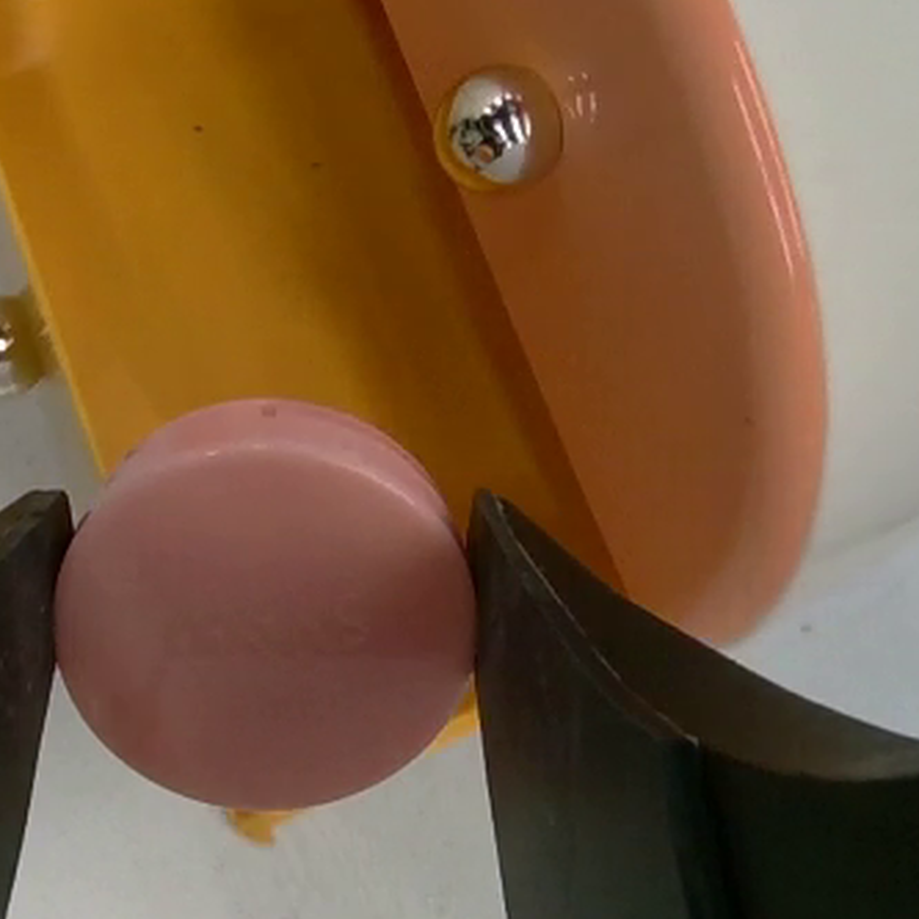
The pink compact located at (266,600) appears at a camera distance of 13 cm.
